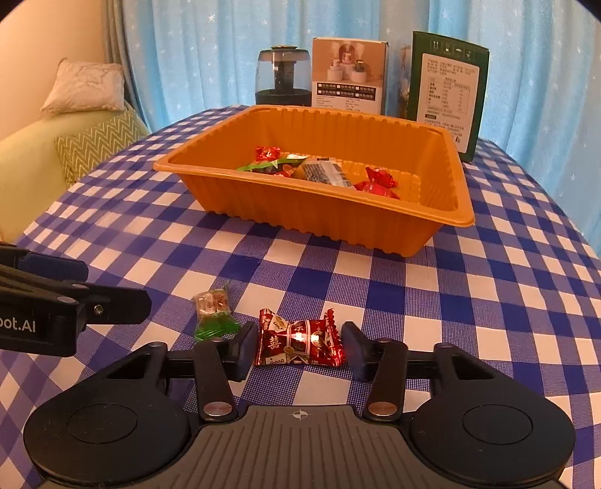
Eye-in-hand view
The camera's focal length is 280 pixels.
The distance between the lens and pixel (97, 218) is 11 in.
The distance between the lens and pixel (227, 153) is 12 in.
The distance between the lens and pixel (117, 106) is 38 in.
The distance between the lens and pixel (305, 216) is 9 in.
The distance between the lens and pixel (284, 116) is 14 in.
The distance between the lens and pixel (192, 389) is 5 in.
